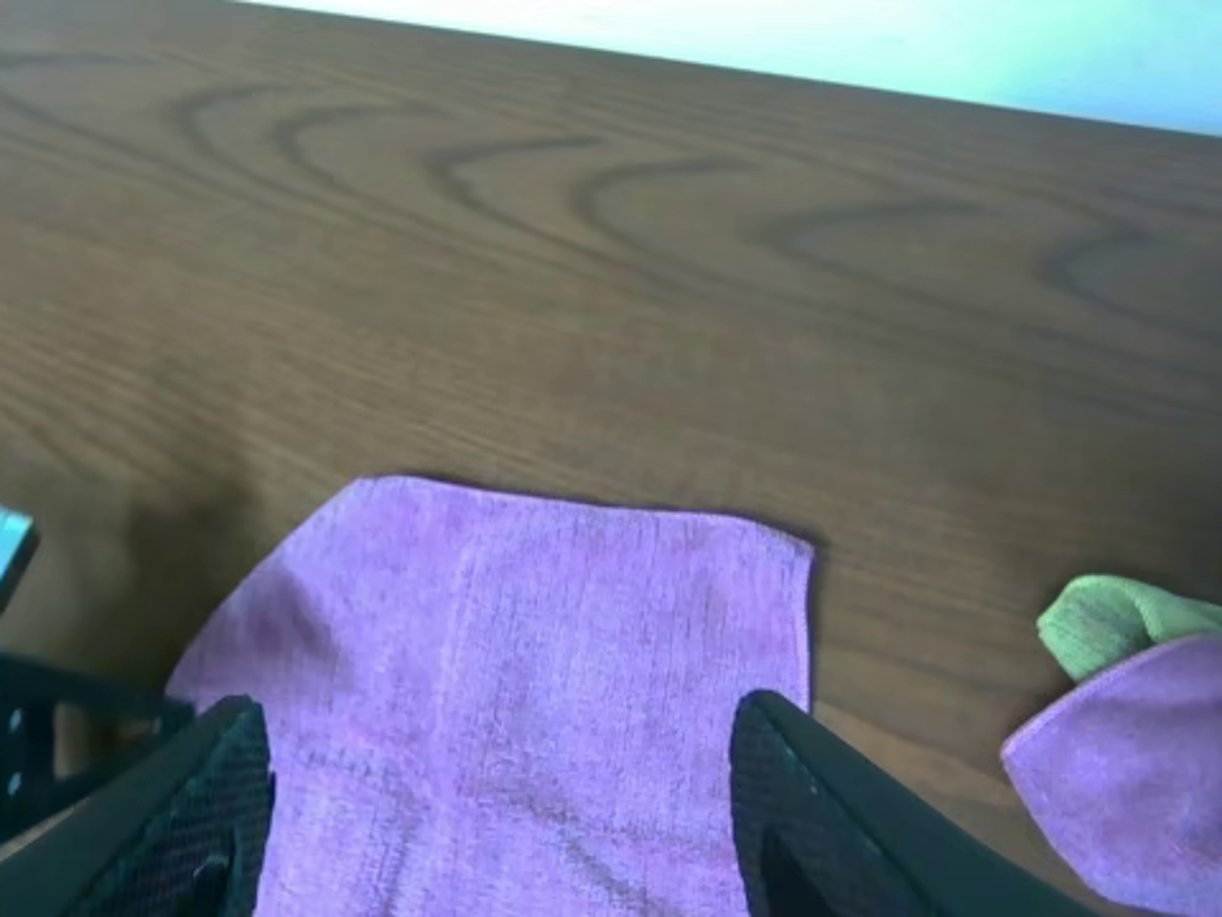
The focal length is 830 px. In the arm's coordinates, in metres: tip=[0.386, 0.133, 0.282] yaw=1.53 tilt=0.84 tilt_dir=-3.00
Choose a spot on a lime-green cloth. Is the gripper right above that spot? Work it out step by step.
Lime-green cloth: pixel (1111, 620)
Spot straight below the gripper: (625, 786)
Offset right in the picture ≈ 0.198 m
Offset up in the picture ≈ 0.062 m
Picture right, in the arm's axes = (cos(yaw), sin(yaw)) = (cos(1.53), sin(1.53)) = (0.041, 0.999)
Picture up, in the arm's axes = (-sin(yaw), cos(yaw)) = (-0.999, 0.041)
Move = offset right × picture right + offset up × picture up = 0.198 × (0.041, 0.999) + 0.062 × (-0.999, 0.041) = (-0.054, 0.200) m
Goal = tip + move = (0.386, 0.133) + (-0.054, 0.200) = (0.332, 0.333) m
Length of the move = √((-0.054)² + 0.200²) = 0.207 m
Lined up (within 0.02 m)? 0.207 ≥ 0.02, so no
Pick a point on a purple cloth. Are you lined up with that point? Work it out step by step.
Purple cloth: pixel (500, 650)
Spot straight below the gripper: (625, 786)
Offset right in the picture ≈ -0.054 m
Offset up in the picture ≈ 0.059 m
Picture right, in the arm's axes = (cos(yaw), sin(yaw)) = (cos(1.53), sin(1.53)) = (0.041, 0.999)
Picture up, in the arm's axes = (-sin(yaw), cos(yaw)) = (-0.999, 0.041)
Move = offset right × picture right + offset up × picture up = -0.054 × (0.041, 0.999) + 0.059 × (-0.999, 0.041) = (-0.061, -0.052) m
Goal = tip + move = (0.386, 0.133) + (-0.061, -0.052) = (0.325, 0.081) m
Length of the move = √((-0.061)² + (-0.052)²) = 0.080 m
Lined up (within 0.02 m)? 0.080 ≥ 0.02, so no
